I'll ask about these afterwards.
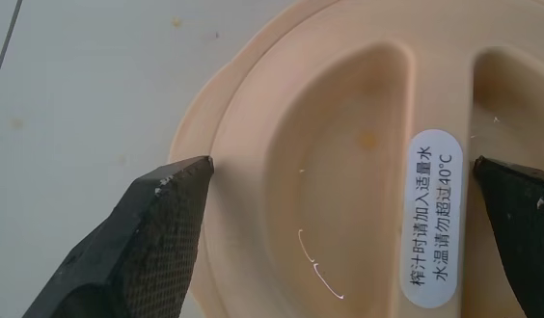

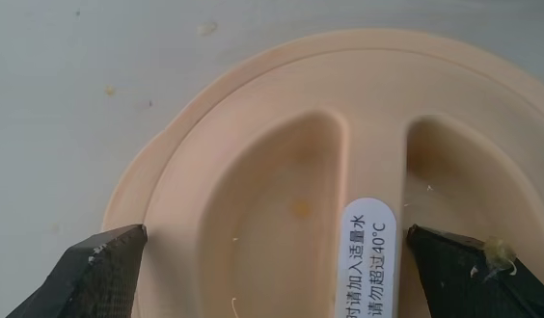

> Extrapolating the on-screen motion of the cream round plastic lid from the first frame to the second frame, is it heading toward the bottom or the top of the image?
the bottom
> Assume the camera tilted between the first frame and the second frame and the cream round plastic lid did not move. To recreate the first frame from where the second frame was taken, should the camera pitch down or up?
down
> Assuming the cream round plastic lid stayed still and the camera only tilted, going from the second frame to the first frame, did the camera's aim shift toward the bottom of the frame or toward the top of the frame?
toward the bottom of the frame
